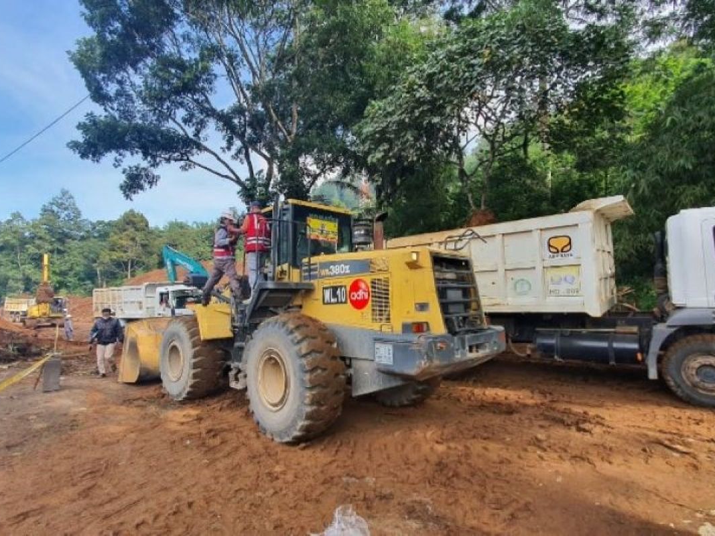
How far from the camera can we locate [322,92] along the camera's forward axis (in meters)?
11.8

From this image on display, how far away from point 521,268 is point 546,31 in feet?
15.4

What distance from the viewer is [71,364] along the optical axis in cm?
1038

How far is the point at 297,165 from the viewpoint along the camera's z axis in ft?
40.1

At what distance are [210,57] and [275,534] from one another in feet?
41.8

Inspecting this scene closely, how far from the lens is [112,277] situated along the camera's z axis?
157ft

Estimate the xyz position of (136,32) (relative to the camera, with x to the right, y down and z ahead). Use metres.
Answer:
(-6.07, -6.47, 12.67)

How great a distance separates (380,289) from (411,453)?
1501 millimetres

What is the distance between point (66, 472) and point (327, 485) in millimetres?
2281

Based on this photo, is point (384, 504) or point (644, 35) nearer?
point (384, 504)

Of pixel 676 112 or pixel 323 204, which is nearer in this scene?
pixel 323 204

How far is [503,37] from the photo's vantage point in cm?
854

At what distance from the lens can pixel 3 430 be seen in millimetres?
5216

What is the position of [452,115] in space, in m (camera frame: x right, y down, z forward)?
(1.97, -3.16, 9.53)

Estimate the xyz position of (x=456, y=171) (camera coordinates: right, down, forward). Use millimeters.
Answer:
(2829, -2760, 13103)

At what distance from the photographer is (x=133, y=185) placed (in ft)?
46.3

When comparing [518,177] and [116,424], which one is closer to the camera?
[116,424]

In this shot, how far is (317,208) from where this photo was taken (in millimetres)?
5534

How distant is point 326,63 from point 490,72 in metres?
4.74

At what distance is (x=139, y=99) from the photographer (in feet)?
42.8

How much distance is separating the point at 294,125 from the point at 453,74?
517 centimetres

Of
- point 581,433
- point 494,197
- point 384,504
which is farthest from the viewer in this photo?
point 494,197

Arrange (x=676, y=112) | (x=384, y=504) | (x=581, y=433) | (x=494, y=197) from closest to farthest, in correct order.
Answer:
(x=384, y=504)
(x=581, y=433)
(x=676, y=112)
(x=494, y=197)
